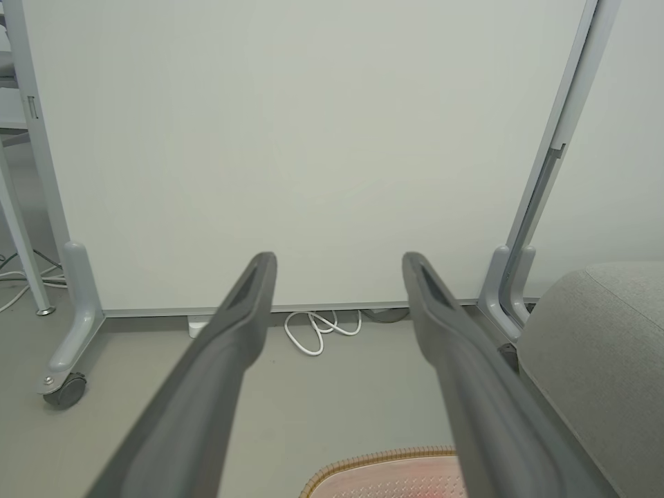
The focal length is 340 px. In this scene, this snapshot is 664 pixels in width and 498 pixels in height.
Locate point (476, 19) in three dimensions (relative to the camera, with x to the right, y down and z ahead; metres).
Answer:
(0.266, -0.423, 0.582)

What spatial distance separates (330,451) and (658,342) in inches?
20.72

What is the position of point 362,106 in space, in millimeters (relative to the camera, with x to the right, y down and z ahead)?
(59, -271, 631)

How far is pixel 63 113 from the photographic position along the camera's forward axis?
0.572m

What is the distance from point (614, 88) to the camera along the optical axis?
669 mm

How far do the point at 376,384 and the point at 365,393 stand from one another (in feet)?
0.123

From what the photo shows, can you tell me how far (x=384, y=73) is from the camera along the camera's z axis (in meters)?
0.608

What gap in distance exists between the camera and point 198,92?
0.584 m

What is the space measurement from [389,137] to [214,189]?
359 mm

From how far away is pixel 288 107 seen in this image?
0.615m

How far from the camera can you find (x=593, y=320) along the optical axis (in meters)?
0.495

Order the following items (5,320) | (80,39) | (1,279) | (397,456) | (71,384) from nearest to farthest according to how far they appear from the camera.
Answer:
(397,456) < (80,39) < (71,384) < (5,320) < (1,279)

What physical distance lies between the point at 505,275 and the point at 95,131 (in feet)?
3.178

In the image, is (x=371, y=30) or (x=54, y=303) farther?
(x=54, y=303)

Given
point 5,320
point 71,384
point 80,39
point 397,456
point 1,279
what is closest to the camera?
point 397,456

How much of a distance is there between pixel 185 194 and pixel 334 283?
1.245 feet

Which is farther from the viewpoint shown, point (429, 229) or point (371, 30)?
point (429, 229)

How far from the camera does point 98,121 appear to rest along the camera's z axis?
586mm

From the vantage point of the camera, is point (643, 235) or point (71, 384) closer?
point (71, 384)

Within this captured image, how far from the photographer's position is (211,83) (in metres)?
0.580

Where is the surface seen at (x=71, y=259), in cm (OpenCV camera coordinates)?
(-51.5, 2.0, 68.5)

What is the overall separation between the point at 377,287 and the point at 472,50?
549mm

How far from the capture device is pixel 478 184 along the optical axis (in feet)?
2.438
